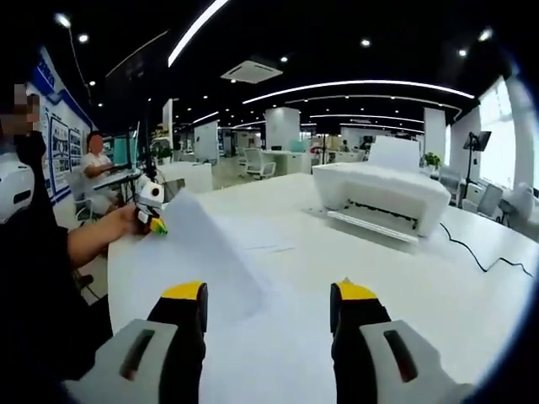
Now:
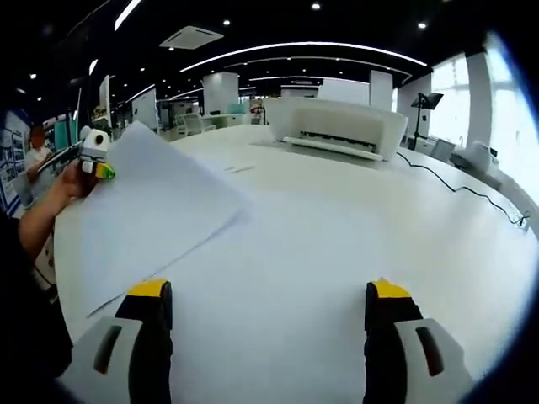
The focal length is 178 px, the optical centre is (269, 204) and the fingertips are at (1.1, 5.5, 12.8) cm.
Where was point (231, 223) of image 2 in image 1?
[257, 313]
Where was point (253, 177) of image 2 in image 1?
[289, 261]
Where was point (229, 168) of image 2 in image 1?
[269, 246]
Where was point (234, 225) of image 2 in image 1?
[257, 315]
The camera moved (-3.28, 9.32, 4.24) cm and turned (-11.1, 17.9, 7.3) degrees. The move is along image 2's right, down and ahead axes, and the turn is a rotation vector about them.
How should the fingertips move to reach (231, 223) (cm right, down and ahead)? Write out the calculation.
Same point in image 1: (257, 313)
Lens distortion: too large to triangulate
Estimated depth ~ 18.4 cm
Right of the camera = (x - centre x) * depth / focal length = (231 - 269) * 18.4 / 178 = -3.9 cm
Down from the camera = (y - centre y) * depth / focal length = (223 - 204) * 18.4 / 178 = 2.0 cm
From the fingertips = (right, down, depth) - fingertips = (-3.9, 2.0, 18.4) - (1.1, 5.5, 12.8) = (-5.0, -3.5, 5.6) cm
Between the fingers? no
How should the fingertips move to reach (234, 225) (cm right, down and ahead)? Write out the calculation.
Same point in image 1: (257, 315)
Lens distortion: too large to triangulate
Estimated depth ~ 18.1 cm
Right of the camera = (x - centre x) * depth / focal length = (234 - 269) * 18.1 / 178 = -3.6 cm
Down from the camera = (y - centre y) * depth / focal length = (225 - 204) * 18.1 / 178 = 2.1 cm
From the fingertips = (right, down, depth) - fingertips = (-3.6, 2.1, 18.1) - (1.1, 5.5, 12.8) = (-4.7, -3.4, 5.3) cm
Between the fingers? no
